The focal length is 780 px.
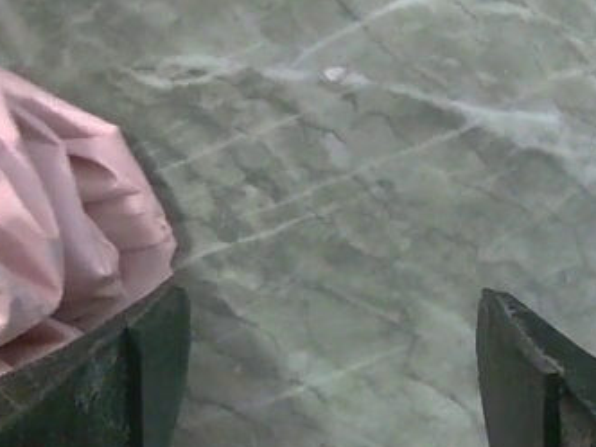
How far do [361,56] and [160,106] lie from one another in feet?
0.14

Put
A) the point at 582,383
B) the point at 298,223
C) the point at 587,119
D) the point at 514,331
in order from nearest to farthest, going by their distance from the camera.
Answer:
the point at 582,383 < the point at 514,331 < the point at 587,119 < the point at 298,223

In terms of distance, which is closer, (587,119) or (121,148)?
(587,119)

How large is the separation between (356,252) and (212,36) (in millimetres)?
50

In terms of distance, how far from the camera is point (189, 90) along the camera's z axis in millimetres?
154

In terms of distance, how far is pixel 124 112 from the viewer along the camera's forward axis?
15.9 cm

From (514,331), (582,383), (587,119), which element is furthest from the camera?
(587,119)

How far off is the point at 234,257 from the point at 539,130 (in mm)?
66

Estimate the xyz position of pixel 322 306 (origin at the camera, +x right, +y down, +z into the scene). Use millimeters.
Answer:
(5, 17, 160)

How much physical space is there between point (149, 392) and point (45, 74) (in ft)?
0.23

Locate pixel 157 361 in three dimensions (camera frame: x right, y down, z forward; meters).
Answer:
(-0.023, 0.023, 0.133)

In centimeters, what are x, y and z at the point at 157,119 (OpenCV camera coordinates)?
(-2.8, -2.1, 15.7)

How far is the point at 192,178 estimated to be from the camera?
15.9 centimetres

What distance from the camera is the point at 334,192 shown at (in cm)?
15.2

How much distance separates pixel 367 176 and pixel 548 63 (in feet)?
0.13

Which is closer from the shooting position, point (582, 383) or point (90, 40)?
point (582, 383)

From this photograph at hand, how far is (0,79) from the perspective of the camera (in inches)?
6.26

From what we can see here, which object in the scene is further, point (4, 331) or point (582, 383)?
point (4, 331)

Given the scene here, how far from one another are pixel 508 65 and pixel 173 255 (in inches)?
3.04

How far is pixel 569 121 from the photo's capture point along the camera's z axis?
0.448 feet

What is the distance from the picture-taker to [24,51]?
0.16 m

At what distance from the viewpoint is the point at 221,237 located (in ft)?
0.53

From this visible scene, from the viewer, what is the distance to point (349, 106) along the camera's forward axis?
0.481ft
